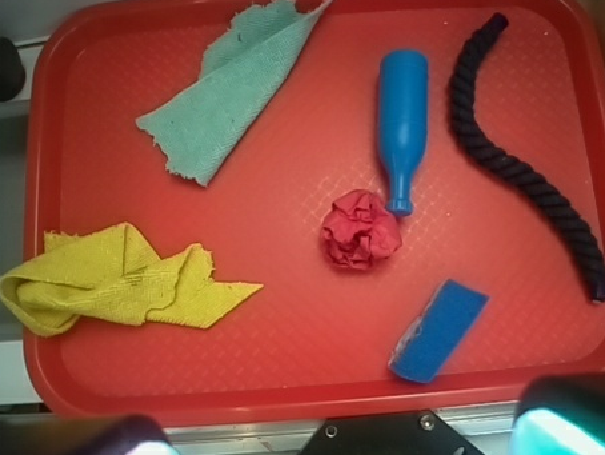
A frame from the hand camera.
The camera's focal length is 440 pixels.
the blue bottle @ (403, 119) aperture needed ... 30 millimetres.
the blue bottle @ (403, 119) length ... 107 millimetres.
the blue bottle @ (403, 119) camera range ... 272 millimetres.
